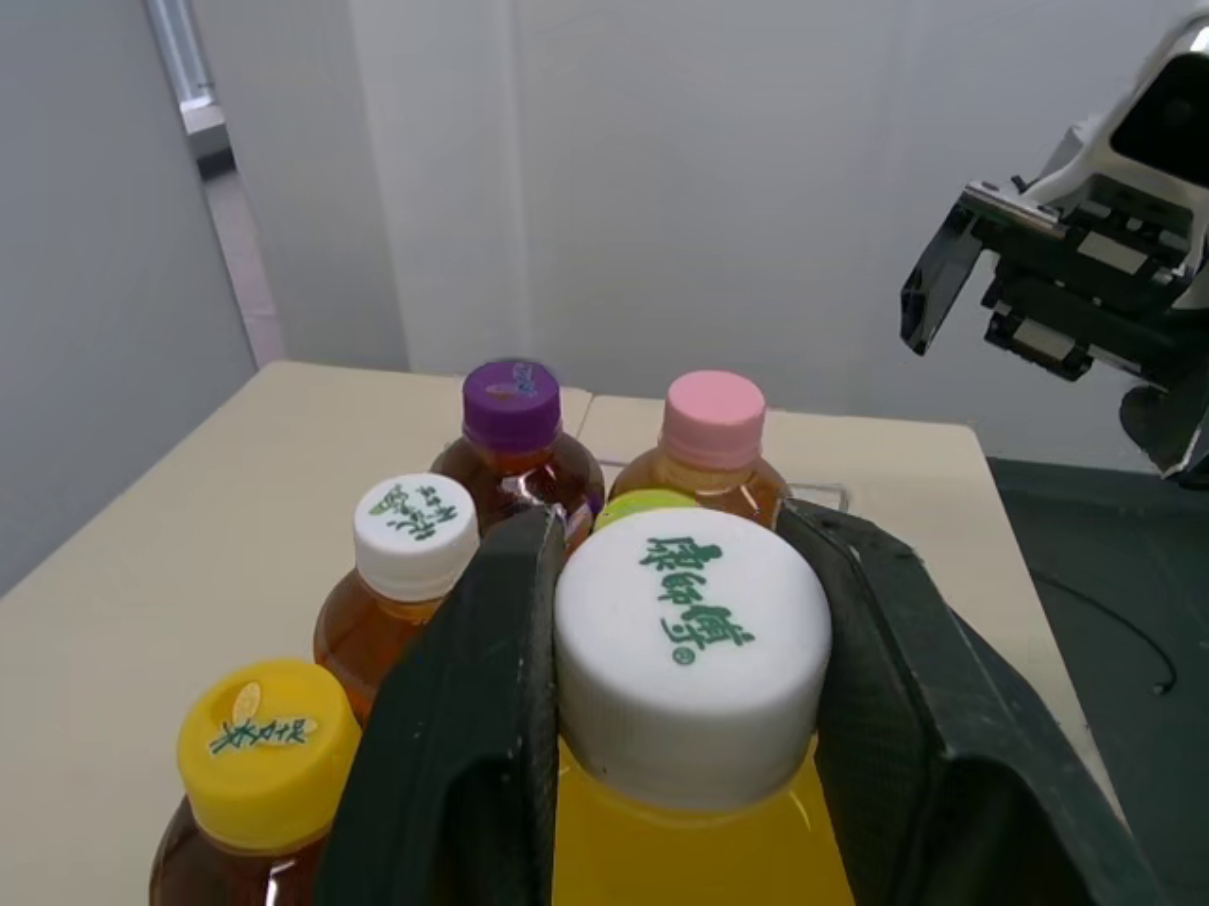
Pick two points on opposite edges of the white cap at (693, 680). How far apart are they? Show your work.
True size: about 3.4 cm
Edges: (693, 510), (693, 808)
Size in pixels = 808 - 510 = 298 px
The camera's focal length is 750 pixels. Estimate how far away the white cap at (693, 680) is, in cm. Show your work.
Distance = focal length * true size / size in pixels = 750 * 3.4 / 298 = 8.6 cm
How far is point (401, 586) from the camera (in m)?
0.17
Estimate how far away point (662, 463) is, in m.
0.23
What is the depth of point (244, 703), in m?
0.13
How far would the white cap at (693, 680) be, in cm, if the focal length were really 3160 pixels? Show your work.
Distance = focal length * true size / size in pixels = 3160 * 3.4 / 298 = 36.1 cm
